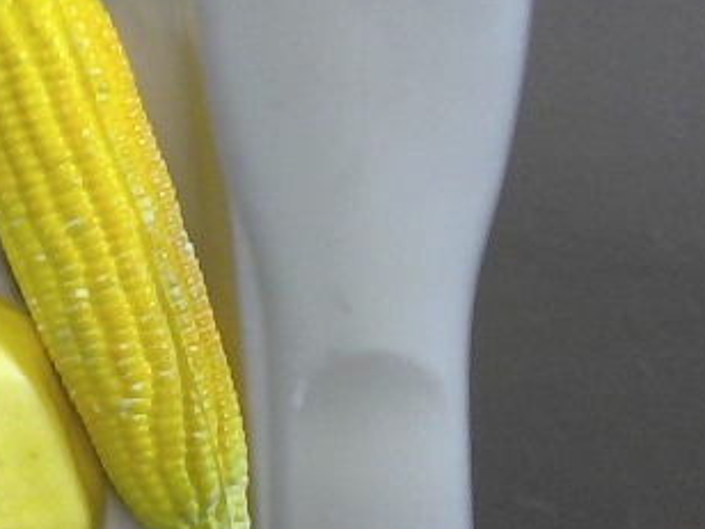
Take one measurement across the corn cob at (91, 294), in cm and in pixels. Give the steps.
True size ≈ 4.5 cm
Edges: (35, 315), (192, 258)
Size in pixels = √((192 − 35)² + (315 − 258)²) = 167 px
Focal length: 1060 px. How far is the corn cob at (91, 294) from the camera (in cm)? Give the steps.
Depth = focal length × true size ÷ size in pixels = 1060 × 4.5 ÷ 167 = 28.6 cm
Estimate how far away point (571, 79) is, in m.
0.311
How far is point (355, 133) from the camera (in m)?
0.106
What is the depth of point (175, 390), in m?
0.285
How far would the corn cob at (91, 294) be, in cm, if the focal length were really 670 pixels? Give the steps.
Depth = focal length × true size ÷ size in pixels = 670 × 4.5 ÷ 167 = 18.1 cm
